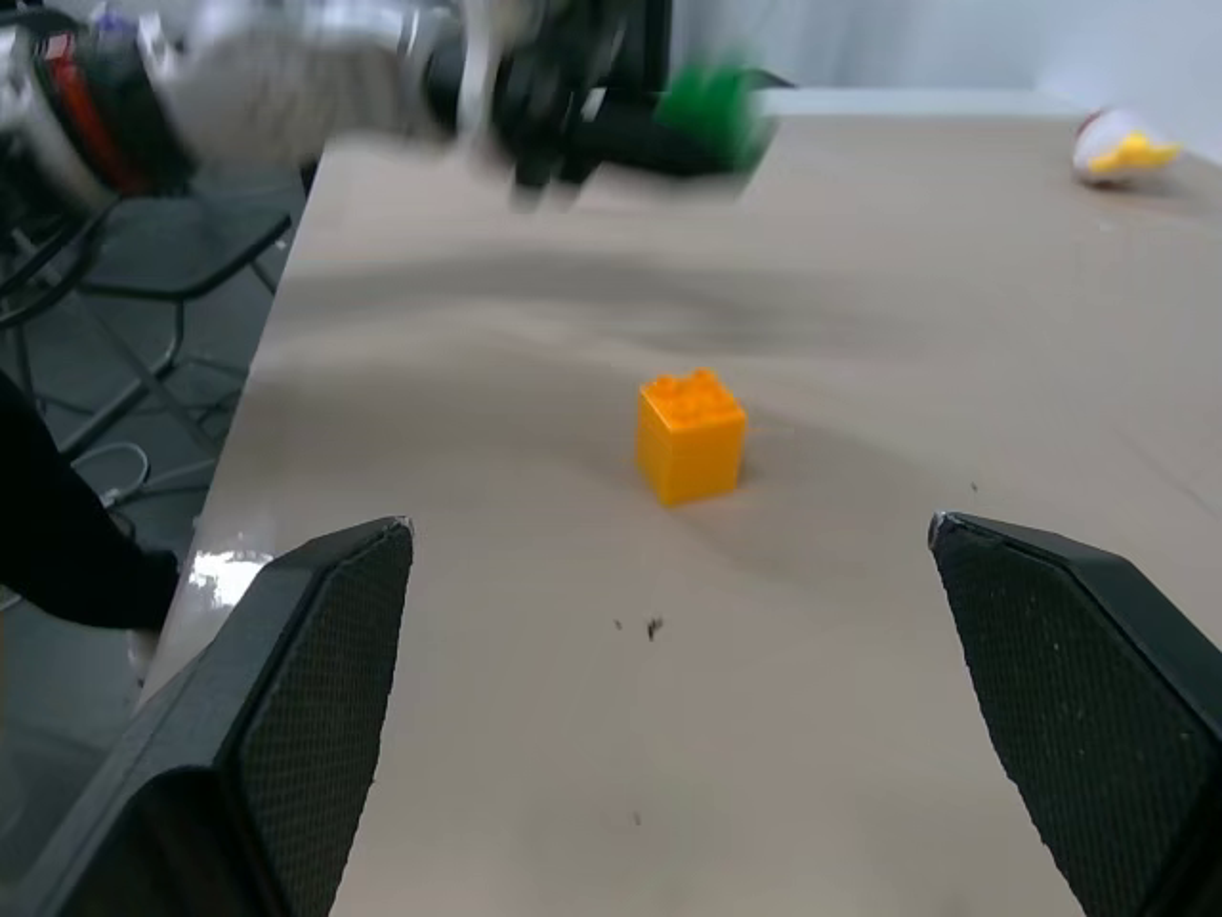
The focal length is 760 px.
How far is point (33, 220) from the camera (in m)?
0.329
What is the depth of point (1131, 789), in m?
0.065
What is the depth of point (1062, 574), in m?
0.075
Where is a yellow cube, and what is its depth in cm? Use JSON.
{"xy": [690, 421], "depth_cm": 26.6}
